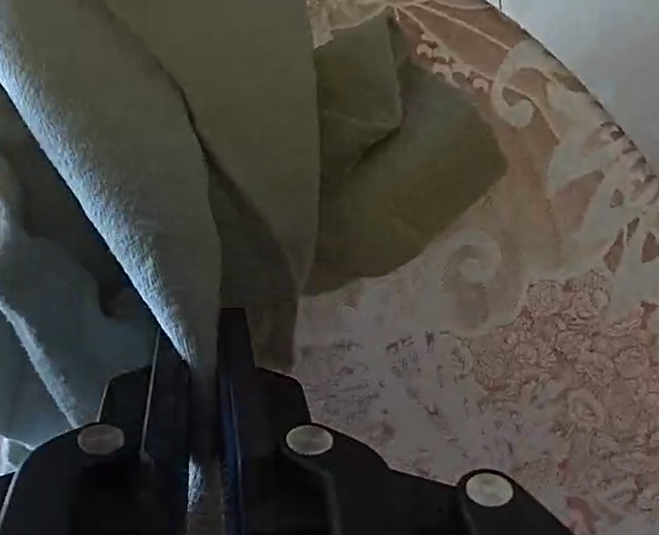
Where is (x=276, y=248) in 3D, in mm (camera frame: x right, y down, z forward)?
(-13, -5, 145)

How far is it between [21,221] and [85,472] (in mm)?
76

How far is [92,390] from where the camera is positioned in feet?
0.443

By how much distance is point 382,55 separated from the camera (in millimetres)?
175

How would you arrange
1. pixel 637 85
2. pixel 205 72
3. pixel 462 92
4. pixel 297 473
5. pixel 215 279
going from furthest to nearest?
pixel 637 85, pixel 462 92, pixel 205 72, pixel 215 279, pixel 297 473

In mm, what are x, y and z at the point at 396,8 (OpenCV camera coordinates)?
(26, -88, 190)

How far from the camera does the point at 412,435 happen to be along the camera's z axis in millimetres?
177

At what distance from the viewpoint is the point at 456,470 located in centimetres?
17.2

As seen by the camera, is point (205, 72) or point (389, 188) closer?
point (205, 72)

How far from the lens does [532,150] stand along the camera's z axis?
0.569ft

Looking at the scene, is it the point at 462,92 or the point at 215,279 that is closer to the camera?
the point at 215,279

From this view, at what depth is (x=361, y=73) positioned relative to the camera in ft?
0.570

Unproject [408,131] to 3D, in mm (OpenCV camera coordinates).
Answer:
(24, -40, 171)

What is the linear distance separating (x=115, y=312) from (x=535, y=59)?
0.487 feet

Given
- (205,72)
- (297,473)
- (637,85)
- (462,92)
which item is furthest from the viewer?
(637,85)

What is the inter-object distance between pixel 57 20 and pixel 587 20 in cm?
91.9

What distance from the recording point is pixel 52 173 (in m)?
0.129

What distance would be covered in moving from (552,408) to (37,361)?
145mm

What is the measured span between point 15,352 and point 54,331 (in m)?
0.033

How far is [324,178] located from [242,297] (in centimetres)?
5.0

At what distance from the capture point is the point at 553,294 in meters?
0.168

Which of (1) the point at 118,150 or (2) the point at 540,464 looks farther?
(2) the point at 540,464

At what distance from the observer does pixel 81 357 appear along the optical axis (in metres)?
0.134
